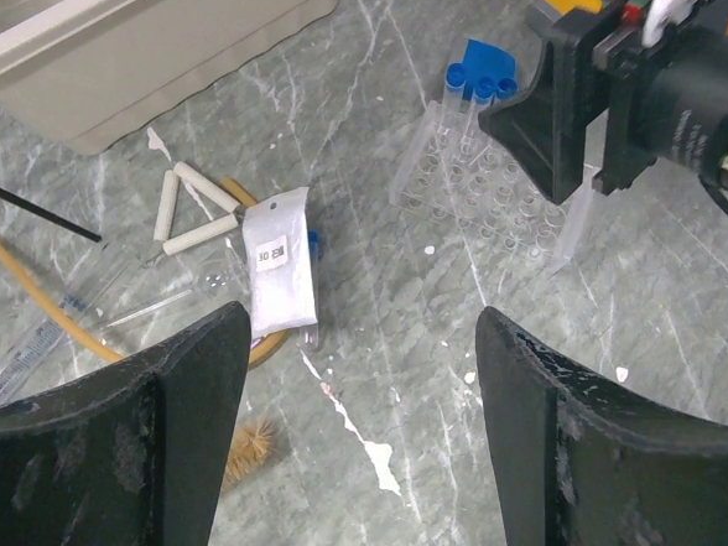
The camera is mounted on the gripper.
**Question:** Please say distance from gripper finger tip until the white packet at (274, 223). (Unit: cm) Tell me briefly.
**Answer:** The straight-line distance between the gripper tips and the white packet at (274, 223) is 23.7 cm.

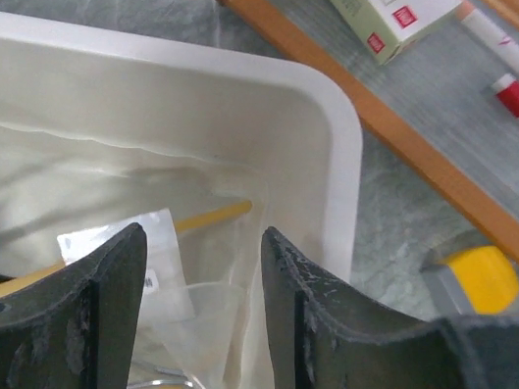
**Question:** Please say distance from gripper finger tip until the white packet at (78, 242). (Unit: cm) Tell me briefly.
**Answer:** The straight-line distance between the gripper tips and the white packet at (78, 242) is 9.2 cm.

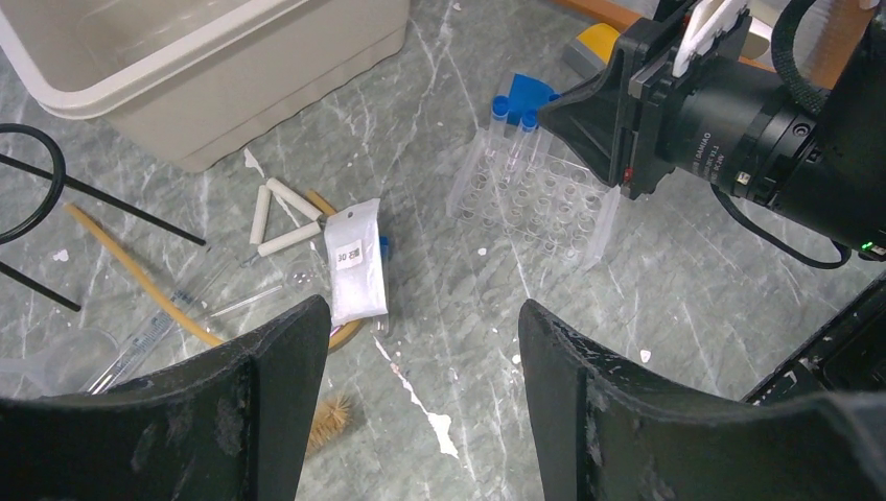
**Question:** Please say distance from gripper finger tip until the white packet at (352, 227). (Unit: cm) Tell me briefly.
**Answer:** The straight-line distance between the gripper tips and the white packet at (352, 227) is 23.5 cm.

